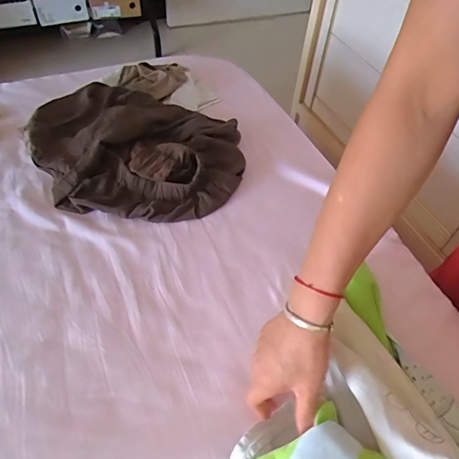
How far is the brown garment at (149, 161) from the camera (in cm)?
69.6
